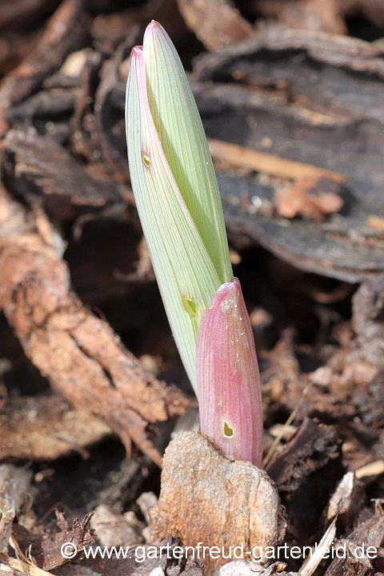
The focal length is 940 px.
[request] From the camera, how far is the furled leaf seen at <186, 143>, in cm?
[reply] About 13.6 cm
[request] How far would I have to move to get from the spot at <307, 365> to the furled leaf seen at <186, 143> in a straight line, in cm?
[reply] About 8.2 cm
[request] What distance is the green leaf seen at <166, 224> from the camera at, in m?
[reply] About 0.138 m
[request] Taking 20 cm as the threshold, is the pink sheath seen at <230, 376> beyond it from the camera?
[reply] No
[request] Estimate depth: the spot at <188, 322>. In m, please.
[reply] About 0.148 m
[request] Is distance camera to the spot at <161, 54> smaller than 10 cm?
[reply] No
